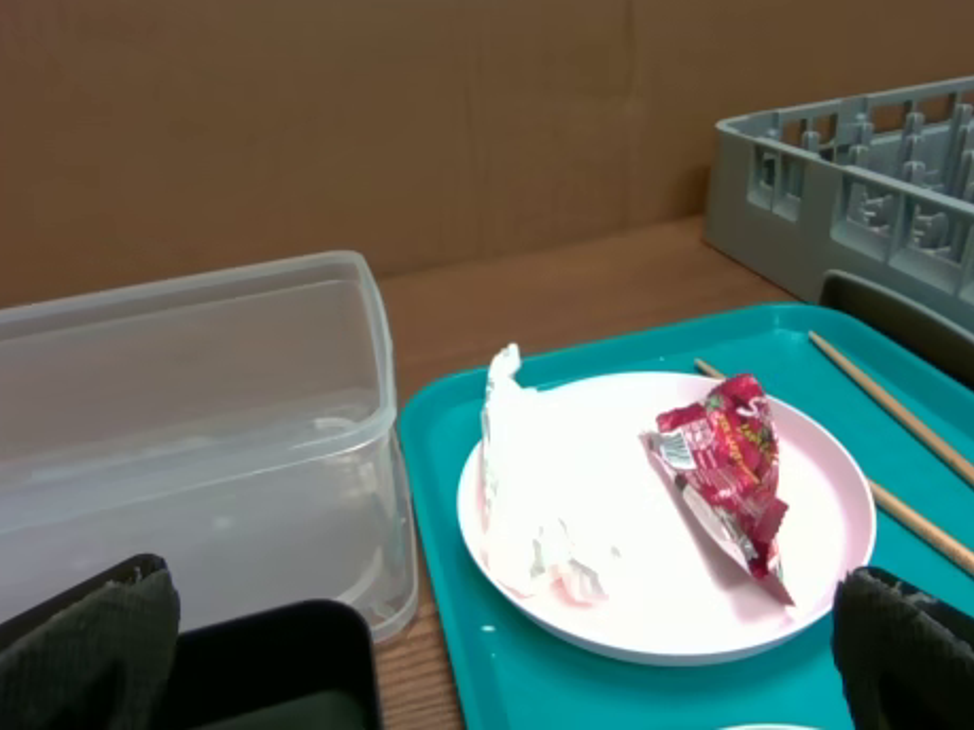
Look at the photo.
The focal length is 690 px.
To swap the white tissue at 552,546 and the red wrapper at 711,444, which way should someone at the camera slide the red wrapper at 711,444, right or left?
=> Left
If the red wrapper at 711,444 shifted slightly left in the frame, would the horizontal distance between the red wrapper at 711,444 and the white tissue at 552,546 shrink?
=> Yes
